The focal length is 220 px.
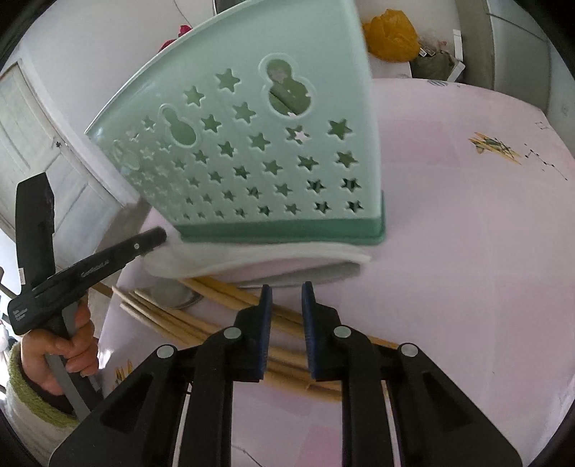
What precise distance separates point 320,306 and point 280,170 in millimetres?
65

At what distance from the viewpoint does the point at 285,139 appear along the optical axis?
0.085 m

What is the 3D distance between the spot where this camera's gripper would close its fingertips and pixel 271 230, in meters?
0.043

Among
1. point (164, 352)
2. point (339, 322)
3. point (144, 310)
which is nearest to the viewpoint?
point (164, 352)

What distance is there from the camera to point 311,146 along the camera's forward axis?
8.6 centimetres

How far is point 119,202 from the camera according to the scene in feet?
4.981

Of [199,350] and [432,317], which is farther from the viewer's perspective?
[432,317]

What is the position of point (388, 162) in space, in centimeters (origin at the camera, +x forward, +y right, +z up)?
(16.1, 8.6, 6.2)

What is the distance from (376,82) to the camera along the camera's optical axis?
10.74 inches

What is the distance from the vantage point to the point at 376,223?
11.5 centimetres

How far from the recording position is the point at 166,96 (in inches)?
2.87

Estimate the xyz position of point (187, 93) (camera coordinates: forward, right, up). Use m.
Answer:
(0.072, -0.041, 0.060)

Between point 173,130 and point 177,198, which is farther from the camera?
point 177,198

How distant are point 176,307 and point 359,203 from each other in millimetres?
140

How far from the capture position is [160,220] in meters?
0.227

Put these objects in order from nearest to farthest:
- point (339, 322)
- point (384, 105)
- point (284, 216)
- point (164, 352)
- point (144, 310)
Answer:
point (164, 352), point (339, 322), point (284, 216), point (144, 310), point (384, 105)

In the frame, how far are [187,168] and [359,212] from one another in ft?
0.317

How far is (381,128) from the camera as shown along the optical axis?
0.191 m

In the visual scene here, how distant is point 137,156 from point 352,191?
0.421 ft

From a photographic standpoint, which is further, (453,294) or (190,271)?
(190,271)

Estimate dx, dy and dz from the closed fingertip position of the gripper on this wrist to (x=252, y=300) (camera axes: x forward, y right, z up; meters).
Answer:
(0.002, -0.021, -0.002)

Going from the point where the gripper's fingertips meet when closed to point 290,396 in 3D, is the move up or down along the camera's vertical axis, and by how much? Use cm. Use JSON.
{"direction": "down", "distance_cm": 4.5}

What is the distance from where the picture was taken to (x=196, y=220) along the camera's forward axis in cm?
14.9

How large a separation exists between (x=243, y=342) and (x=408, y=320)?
81 millimetres

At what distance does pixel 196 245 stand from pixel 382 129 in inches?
8.07

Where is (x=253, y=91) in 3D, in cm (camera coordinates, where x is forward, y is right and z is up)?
(6.9, -1.2, 5.4)

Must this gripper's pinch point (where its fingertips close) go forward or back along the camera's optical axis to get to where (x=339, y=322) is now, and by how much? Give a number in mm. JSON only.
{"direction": "back", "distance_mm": 45}
